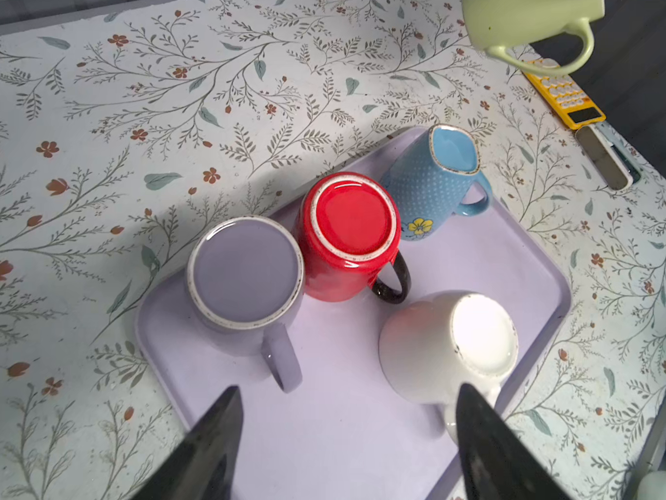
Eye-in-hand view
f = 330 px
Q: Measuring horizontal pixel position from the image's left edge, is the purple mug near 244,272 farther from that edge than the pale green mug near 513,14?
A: no
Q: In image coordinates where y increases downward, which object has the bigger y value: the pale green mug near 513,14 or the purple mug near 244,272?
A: the purple mug
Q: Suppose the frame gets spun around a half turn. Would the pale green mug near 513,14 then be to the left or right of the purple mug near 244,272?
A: left
